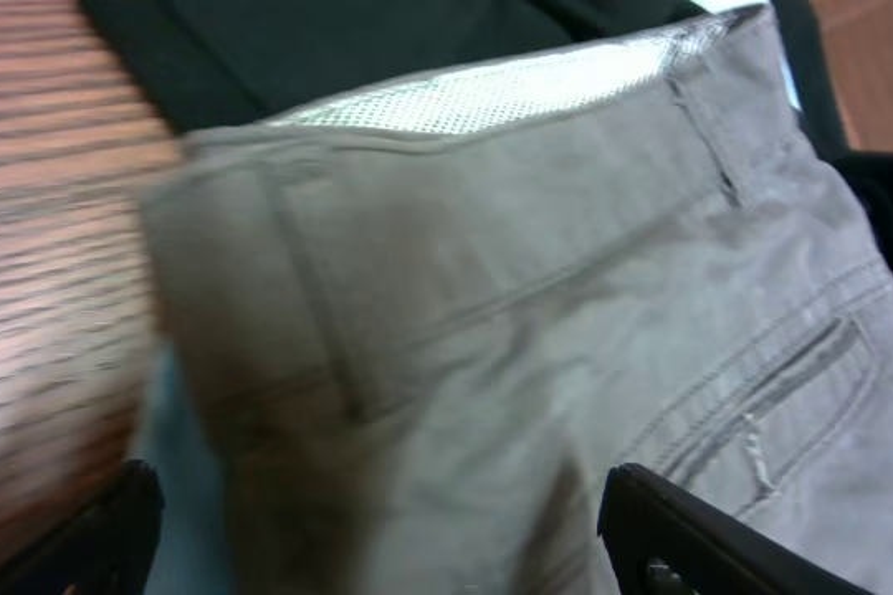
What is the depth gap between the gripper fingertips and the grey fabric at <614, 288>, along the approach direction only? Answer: ~0.04 m
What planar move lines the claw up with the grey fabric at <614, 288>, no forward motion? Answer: 0.05 m right, then 0.02 m up
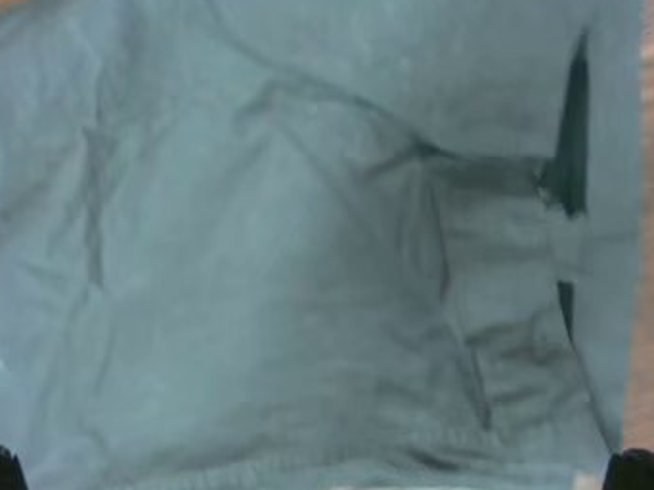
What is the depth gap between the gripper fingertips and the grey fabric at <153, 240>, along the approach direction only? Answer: ~0.23 m
